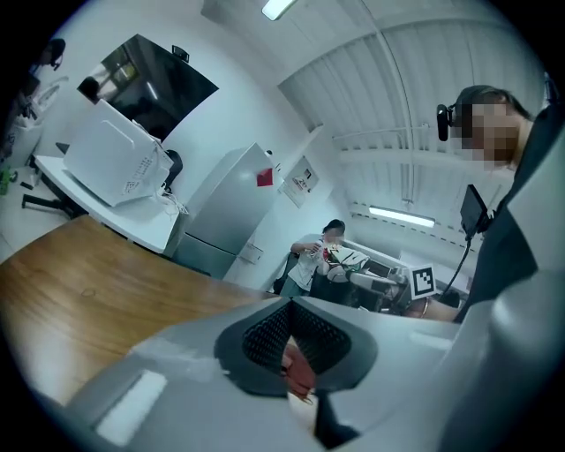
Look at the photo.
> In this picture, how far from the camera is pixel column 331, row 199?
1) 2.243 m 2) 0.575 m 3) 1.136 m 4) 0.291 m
1
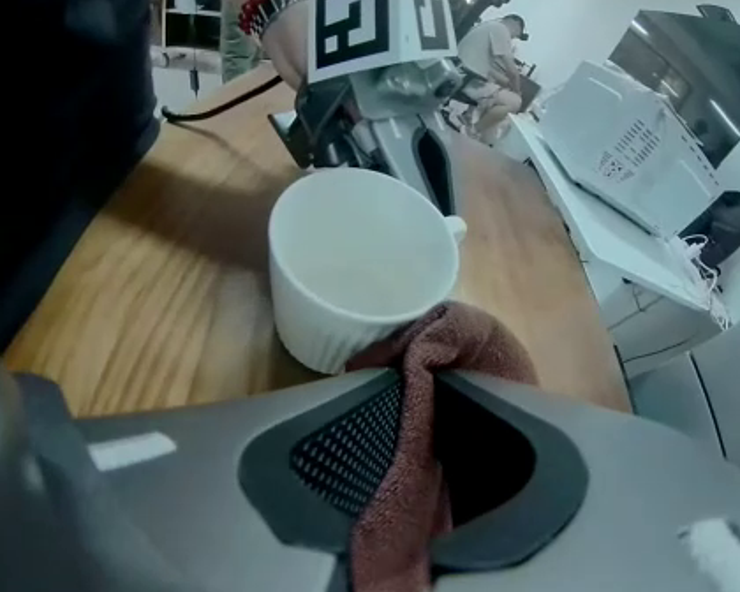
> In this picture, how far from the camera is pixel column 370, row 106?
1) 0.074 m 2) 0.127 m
2
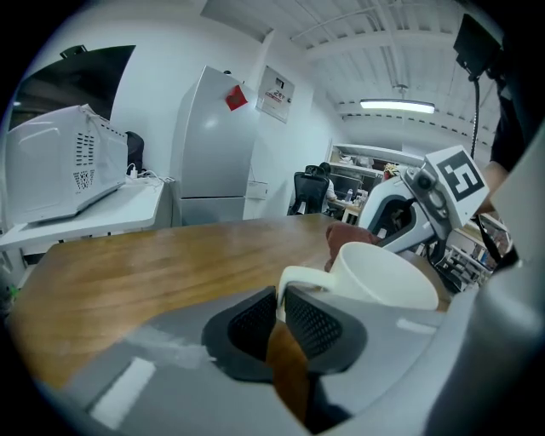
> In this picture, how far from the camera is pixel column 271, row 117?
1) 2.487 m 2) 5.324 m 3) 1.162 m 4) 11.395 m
3
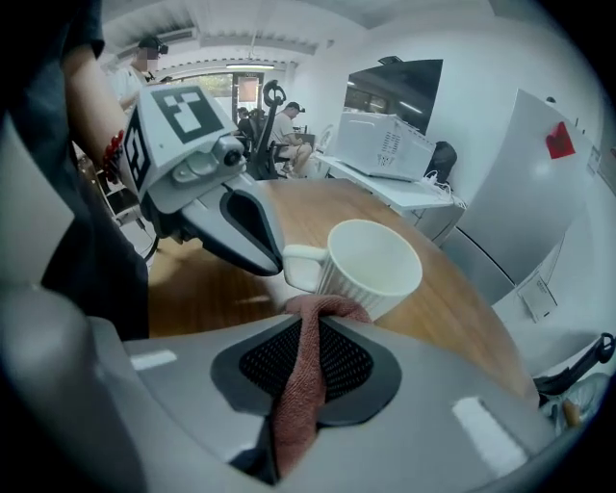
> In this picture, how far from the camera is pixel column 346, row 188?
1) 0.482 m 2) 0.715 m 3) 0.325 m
1
